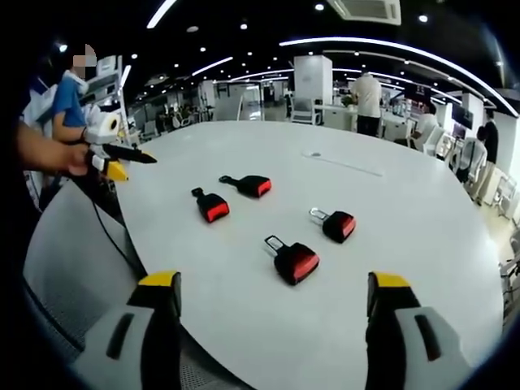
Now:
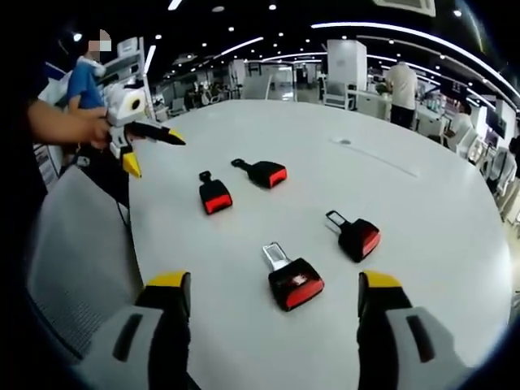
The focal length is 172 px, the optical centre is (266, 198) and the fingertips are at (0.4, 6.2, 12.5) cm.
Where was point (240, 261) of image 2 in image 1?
[245, 254]
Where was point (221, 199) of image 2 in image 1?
[220, 208]
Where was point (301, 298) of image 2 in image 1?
[304, 271]
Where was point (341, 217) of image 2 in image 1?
[322, 212]
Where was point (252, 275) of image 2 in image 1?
[257, 263]
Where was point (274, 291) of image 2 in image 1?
[280, 271]
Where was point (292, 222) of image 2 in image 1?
[282, 220]
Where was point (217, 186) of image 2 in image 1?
[213, 198]
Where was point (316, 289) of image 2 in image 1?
[314, 264]
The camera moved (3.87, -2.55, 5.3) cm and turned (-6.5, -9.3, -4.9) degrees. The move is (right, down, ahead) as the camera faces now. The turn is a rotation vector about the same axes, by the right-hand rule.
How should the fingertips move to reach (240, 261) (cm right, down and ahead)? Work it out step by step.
Same point in image 1: (245, 254)
Lens distortion: small
With the camera's turn undone = (245, 254) rotated by (6.5, 9.3, 4.9) degrees = (270, 232)
Shift in x = 270 - 240 = 30 px
Pixels from centre = 270 - 266 = 4 px
Depth = (focal length · move right - pixels from centre · move ahead) / shift = (172 · 3.87 - 4 · 5.3) / 30 = (665.64 - 21.2) / 30 = 644.44 / 30 = 21.5 cm
Right of the camera ≈ -3.5 cm
Down from the camera ≈ 8.4 cm
Offset = (right, down, depth) - fingertips = (-3.5, 8.4, 21.5) - (0.4, 6.2, 12.5) = (-3.9, 2.2, 9.0) cm
If I closed now, would that point be between the fingertips? no
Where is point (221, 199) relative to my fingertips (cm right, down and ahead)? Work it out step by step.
Same point in image 1: (220, 208)
Lens distortion: small
With the camera's turn undone = (220, 208) rotated by (6.5, 9.3, 4.9) degrees = (249, 186)
Shift in x = 249 - 221 = 28 px
Pixels from centre = 249 - 266 = -17 px
Depth = (focal length · move right - pixels from centre · move ahead) / shift = (172 · 3.87 - (-17) · 5.3) / 28 = (665.64 - (-90.1)) / 28 = 755.74 / 28 = 27.0 cm
Right of the camera ≈ -7.3 cm
Down from the camera ≈ 0.2 cm
Offset = (right, down, depth) - fingertips = (-7.3, 0.2, 27.0) - (0.4, 6.2, 12.5) = (-7.7, -6.0, 14.5) cm
If I closed now, would that point be between the fingertips? no
